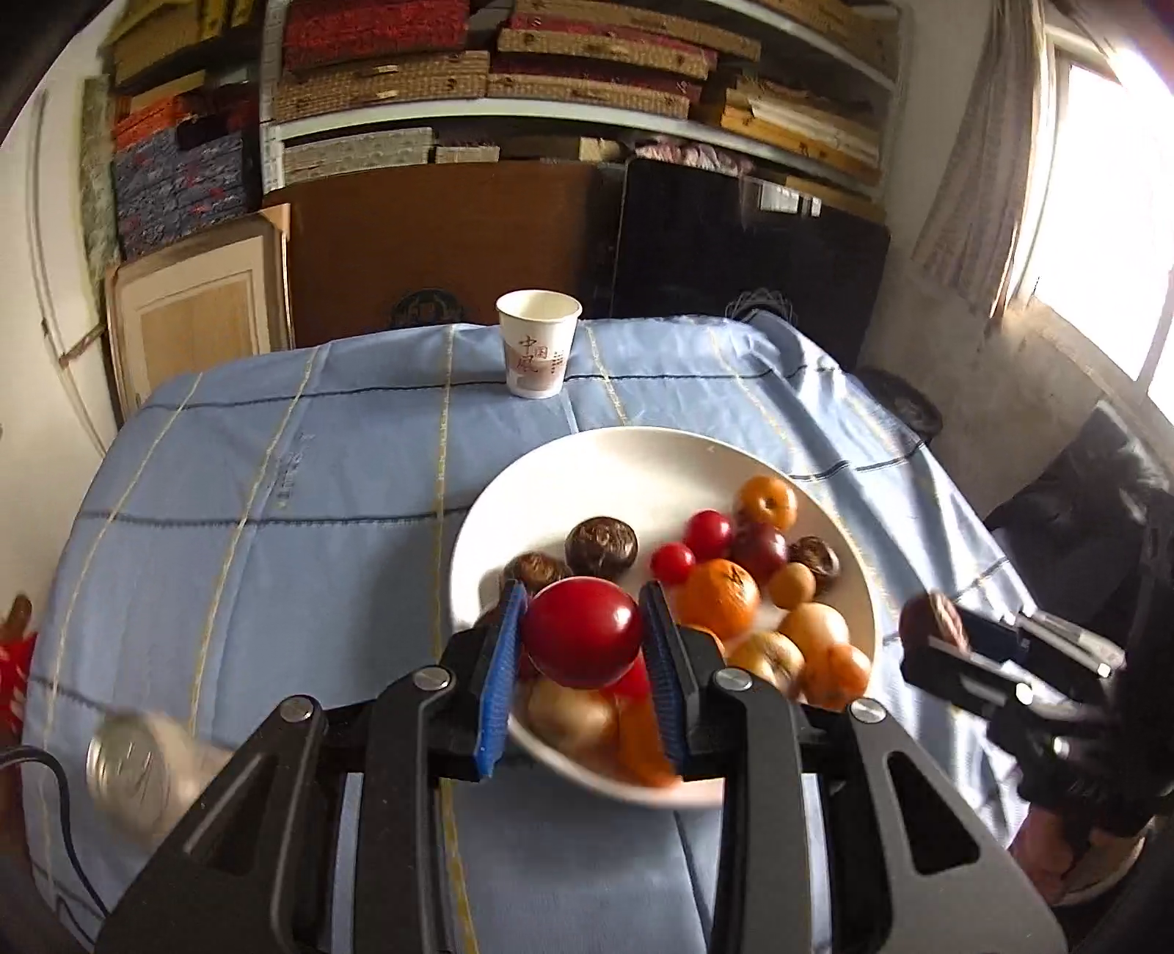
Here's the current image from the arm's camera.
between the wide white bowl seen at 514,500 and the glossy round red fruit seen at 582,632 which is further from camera Farther: the wide white bowl
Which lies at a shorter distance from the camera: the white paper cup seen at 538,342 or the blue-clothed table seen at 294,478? Looks like the blue-clothed table.
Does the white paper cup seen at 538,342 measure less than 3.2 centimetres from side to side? No
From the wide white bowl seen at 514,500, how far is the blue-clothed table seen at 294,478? They're about 18.6 centimetres apart.
